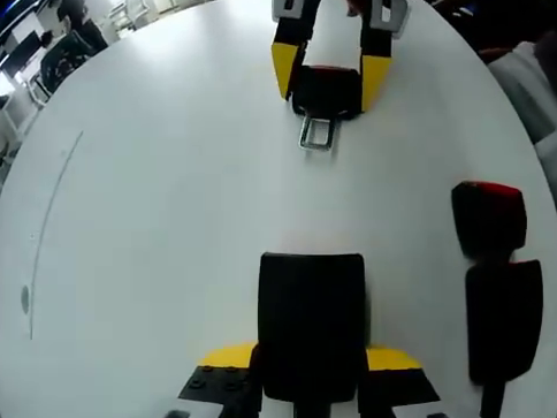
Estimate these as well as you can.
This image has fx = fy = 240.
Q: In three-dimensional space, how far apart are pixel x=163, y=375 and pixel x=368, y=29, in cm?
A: 27.8
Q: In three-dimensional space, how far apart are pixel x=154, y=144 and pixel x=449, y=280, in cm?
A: 25.9
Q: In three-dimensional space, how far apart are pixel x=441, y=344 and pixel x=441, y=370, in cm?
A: 1.7
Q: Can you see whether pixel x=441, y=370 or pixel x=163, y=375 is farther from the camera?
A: pixel x=163, y=375
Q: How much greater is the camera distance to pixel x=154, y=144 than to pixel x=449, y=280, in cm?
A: 8.3
